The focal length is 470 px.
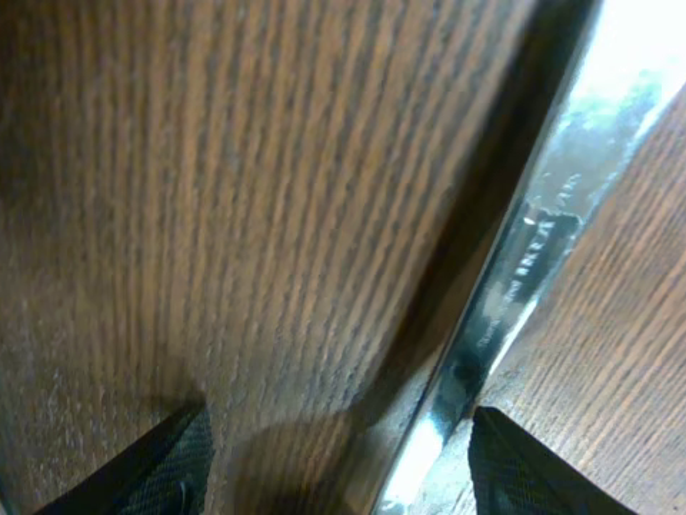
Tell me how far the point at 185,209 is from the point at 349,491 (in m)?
0.078

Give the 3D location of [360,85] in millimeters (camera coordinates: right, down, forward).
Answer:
(2, -24, 65)

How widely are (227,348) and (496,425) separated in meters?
0.050

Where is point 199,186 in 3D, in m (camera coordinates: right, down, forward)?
(-0.022, -0.011, 0.072)

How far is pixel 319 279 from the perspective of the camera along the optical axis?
80 mm

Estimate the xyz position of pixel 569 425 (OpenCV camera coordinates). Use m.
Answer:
(0.050, 0.037, 0.103)

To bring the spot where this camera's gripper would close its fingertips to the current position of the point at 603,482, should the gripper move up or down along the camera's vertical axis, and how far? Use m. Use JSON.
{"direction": "down", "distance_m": 0.021}

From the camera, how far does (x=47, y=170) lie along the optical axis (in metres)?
0.068

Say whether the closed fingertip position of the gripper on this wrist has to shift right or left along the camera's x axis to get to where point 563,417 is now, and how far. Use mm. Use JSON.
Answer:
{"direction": "right", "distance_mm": 50}

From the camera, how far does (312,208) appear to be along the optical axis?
7.4 cm

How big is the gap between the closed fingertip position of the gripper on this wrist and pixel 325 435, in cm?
0.7

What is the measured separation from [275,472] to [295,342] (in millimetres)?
38

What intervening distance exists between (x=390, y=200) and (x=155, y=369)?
5.5cm

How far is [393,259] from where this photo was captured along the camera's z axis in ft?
0.260

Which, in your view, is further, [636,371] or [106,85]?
[636,371]

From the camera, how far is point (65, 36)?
0.060 metres

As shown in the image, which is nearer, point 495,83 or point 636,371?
point 495,83

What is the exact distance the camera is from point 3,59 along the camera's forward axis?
60 mm

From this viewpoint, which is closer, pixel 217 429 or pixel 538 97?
pixel 538 97

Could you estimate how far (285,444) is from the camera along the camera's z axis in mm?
101

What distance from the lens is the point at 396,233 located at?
77 millimetres

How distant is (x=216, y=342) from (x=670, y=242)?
0.273 feet

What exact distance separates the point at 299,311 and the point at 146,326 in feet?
0.091

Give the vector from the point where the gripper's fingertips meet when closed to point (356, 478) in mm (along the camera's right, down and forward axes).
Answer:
(4, 17, 13)

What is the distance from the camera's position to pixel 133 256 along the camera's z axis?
76 millimetres
